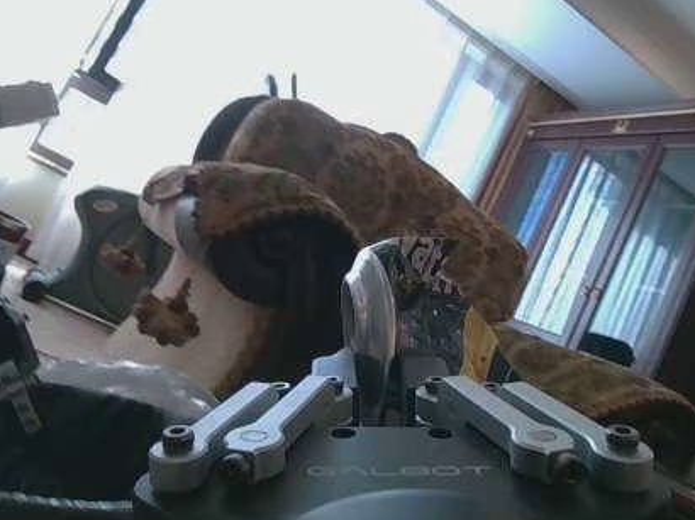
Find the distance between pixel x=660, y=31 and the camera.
about 3.30 metres
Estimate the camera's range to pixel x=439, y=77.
about 3.95 metres
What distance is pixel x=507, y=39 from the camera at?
about 3.76 metres
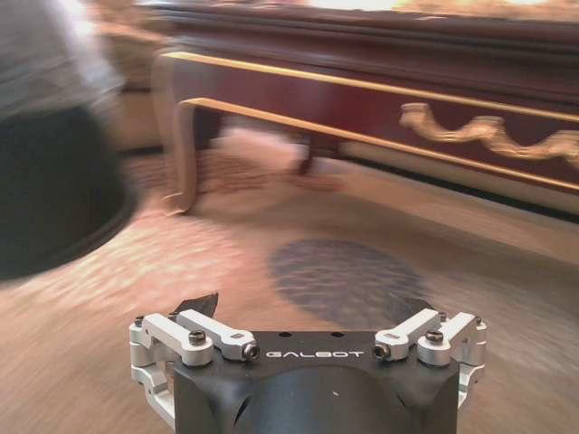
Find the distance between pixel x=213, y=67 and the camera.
about 0.76 metres
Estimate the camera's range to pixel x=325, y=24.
about 0.59 metres
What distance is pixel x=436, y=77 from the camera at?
about 0.54 metres
